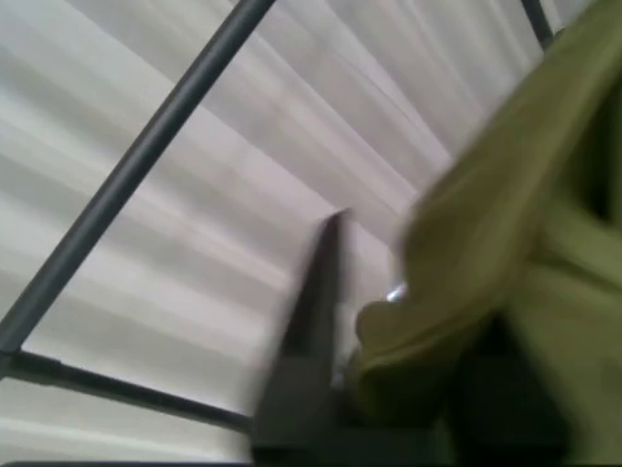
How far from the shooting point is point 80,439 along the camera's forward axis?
1157 mm

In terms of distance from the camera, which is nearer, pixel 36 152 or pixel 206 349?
pixel 36 152

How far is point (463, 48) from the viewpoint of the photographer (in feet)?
4.32

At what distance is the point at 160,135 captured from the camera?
0.40 metres

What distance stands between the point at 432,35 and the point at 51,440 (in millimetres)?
1529

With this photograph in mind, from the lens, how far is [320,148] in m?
1.19

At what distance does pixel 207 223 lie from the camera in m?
1.09

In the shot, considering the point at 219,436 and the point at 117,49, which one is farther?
the point at 219,436

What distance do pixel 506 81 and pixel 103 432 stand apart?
166.6cm

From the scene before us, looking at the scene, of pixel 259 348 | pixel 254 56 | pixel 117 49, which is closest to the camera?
pixel 117 49

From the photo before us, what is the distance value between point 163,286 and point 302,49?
27.47 inches

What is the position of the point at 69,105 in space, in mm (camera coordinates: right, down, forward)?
(-480, -256, 880)

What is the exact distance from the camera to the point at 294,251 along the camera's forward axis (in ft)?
4.12

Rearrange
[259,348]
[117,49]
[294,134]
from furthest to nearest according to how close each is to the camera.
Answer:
[259,348] → [294,134] → [117,49]

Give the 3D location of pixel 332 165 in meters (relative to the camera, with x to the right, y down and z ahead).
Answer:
(0.067, -0.198, 1.228)

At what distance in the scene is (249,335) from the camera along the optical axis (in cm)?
129.8

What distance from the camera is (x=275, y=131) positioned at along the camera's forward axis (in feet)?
3.65

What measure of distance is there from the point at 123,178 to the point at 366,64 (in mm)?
913

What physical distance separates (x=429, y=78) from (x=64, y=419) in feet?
4.53

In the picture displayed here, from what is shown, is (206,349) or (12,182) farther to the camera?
(206,349)

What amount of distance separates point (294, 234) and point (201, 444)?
732mm

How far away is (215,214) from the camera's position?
3.624 ft

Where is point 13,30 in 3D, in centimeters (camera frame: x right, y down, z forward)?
(-53.5, -36.7, 80.5)
